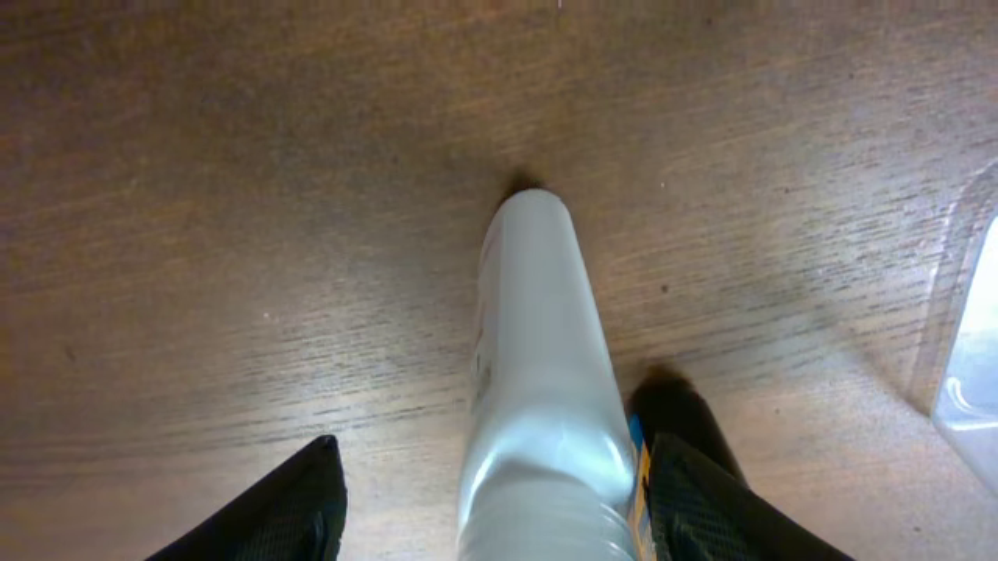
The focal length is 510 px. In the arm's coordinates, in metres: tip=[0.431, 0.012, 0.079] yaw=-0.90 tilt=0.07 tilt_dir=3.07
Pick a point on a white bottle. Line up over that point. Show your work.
White bottle: pixel (549, 462)
Going straight down, the gripper lands at: (494, 460)
Error right in the picture ≈ 0.010 m
Error up in the picture ≈ 0.009 m
Picture right, in the arm's axes = (cos(yaw), sin(yaw)) = (cos(-0.90), sin(-0.90)) = (0.622, -0.783)
Picture up, in the arm's axes = (-sin(yaw), cos(yaw)) = (0.783, 0.622)
Move = error right × picture right + error up × picture up = 0.010 × (0.622, -0.783) + 0.009 × (0.783, 0.622) = (0.013, -0.002) m
New position = tip + move = (0.431, 0.012) + (0.013, -0.002) = (0.444, 0.010) m
Length of the move = √(0.013² + (-0.002)²) = 0.013 m
Lined up to begin with (within 0.02 m)? 0.013 < 0.02, so yes
